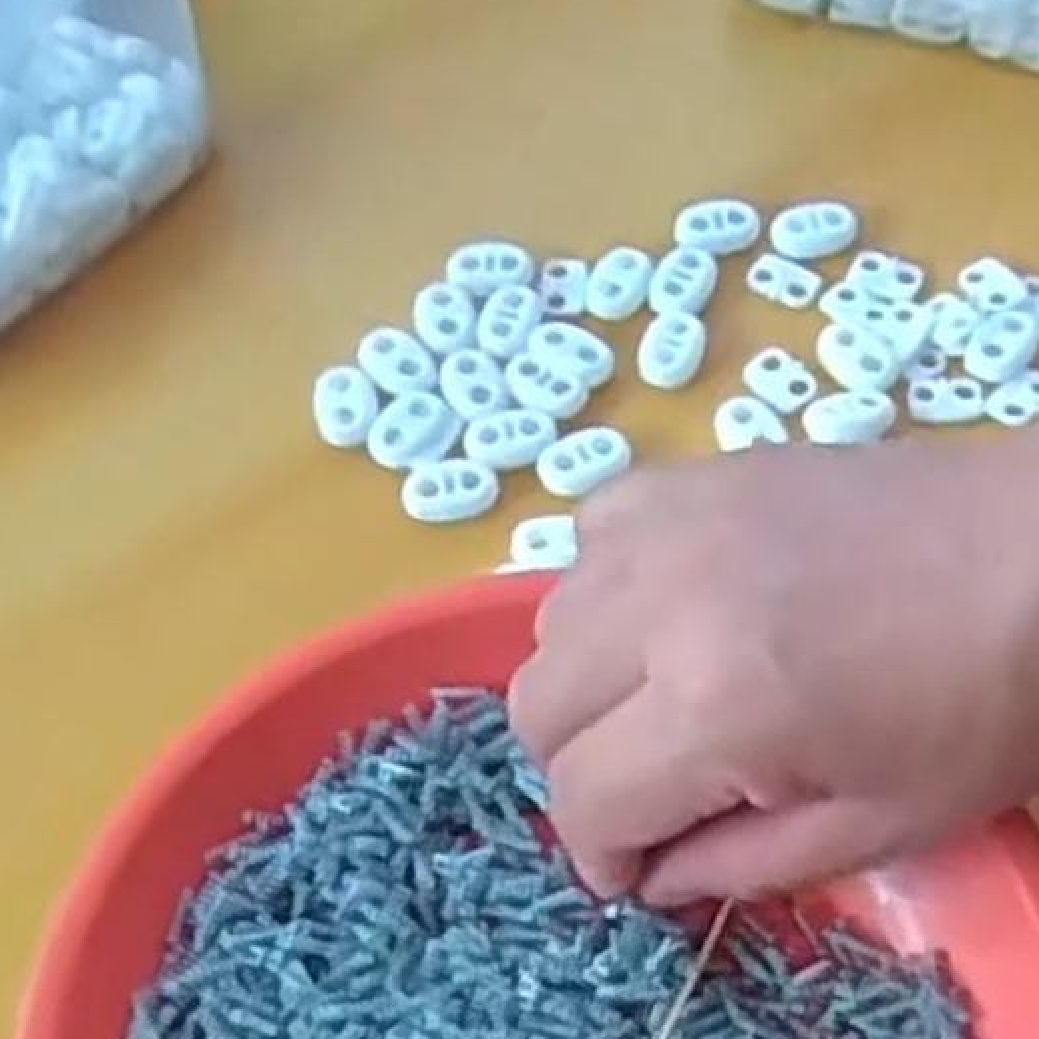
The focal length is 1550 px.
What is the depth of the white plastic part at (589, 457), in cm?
37.4
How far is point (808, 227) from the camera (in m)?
0.402
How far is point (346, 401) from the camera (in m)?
0.381
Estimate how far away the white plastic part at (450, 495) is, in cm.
37.2
